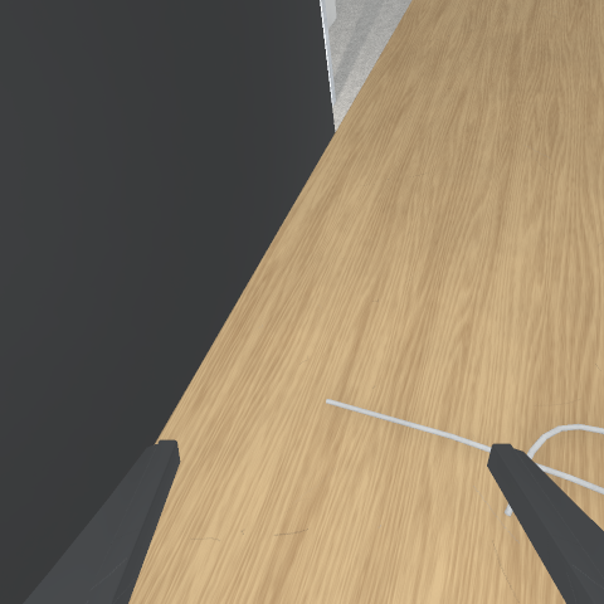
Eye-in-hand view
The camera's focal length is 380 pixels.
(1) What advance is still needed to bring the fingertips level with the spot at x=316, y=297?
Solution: around 7.8 in
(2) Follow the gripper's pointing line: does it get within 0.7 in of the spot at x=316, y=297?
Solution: no
